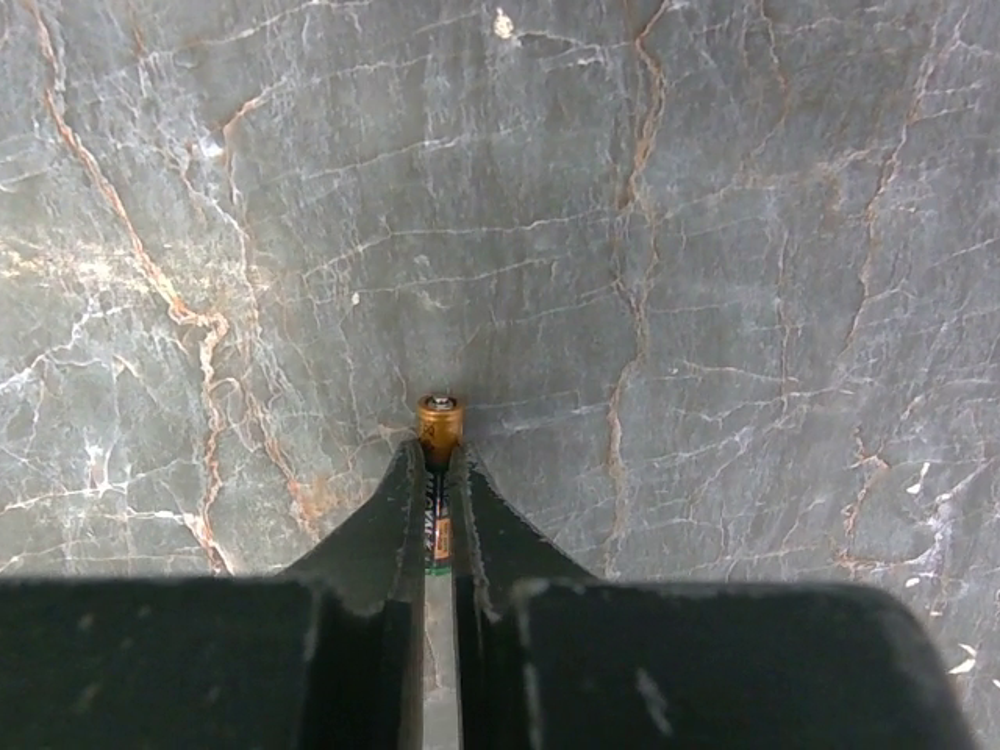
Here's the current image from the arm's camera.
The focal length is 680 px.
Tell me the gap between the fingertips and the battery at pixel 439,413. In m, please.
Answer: 0.010 meters.
